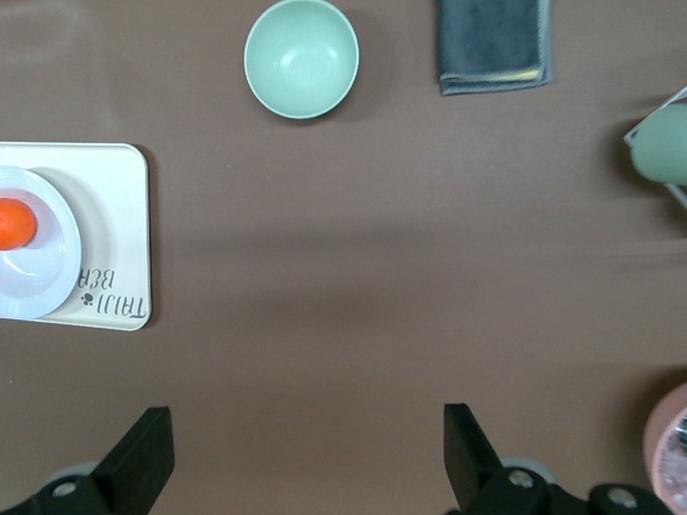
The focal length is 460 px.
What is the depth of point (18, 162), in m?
0.669
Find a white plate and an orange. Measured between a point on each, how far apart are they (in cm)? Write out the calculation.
White plate: pixel (23, 283), depth: about 69.5 cm
Orange: pixel (1, 223), depth: about 62.3 cm
Difference in the image plane: about 9.0 cm
Depth difference = 69.5 - 62.3 = 7.2 cm
Distance = sqrt(difference in the image plane^2 + depth difference^2) = sqrt(9.0^2 + 7.2^2) = 11.5 cm
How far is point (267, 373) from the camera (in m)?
0.640
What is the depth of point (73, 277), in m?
0.672
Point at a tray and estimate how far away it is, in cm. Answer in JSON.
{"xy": [100, 177], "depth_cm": 64.7}
